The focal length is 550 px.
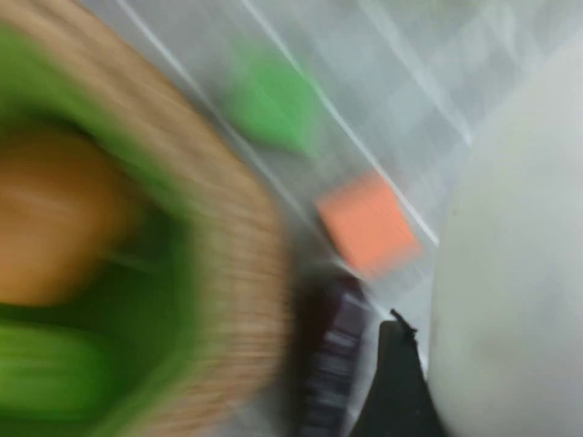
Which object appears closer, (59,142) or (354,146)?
(59,142)

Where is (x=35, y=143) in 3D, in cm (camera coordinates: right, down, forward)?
(-9.4, -2.8, 21.1)

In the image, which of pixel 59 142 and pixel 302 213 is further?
pixel 302 213

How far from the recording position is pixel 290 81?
0.24 m

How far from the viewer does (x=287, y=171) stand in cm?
27.1

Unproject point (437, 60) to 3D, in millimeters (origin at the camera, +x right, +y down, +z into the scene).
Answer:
(70, -76, 261)

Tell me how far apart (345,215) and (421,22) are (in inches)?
4.02

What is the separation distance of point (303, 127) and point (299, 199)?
0.04 metres

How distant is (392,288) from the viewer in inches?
10.96

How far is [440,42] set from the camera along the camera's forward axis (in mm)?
260

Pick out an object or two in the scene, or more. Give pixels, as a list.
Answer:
- radish (572,255)

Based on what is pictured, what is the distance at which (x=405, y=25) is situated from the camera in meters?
0.26

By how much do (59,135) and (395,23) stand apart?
0.16 m

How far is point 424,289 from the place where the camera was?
0.897 ft

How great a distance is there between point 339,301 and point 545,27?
16.3cm

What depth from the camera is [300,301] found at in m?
0.27

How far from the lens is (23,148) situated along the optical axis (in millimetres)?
209
